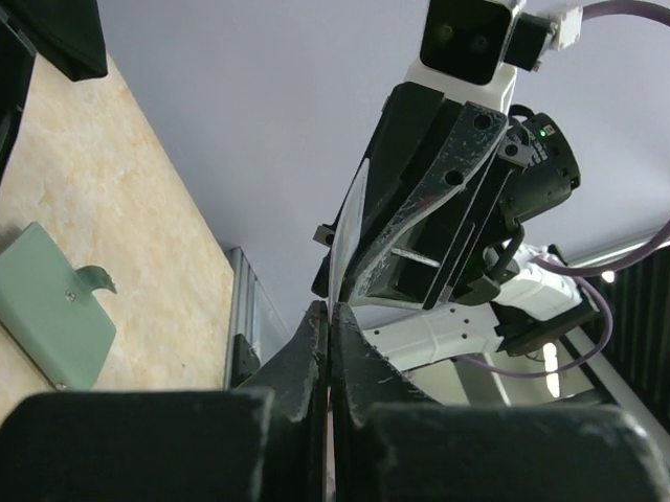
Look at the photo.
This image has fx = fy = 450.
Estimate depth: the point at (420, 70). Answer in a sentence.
The point at (420, 70) sits about 23.9 centimetres away.
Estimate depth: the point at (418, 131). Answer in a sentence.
The point at (418, 131) sits about 21.2 centimetres away.
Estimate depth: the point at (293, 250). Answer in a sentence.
The point at (293, 250) sits about 84.9 centimetres away.
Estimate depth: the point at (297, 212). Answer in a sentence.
The point at (297, 212) sits about 80.5 centimetres away.
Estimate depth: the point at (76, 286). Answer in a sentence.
The point at (76, 286) sits about 32.8 centimetres away.
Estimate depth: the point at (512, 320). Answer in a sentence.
The point at (512, 320) sits about 54.6 centimetres away.
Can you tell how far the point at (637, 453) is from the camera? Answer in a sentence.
The camera is 3.0 centimetres from the point at (637, 453).
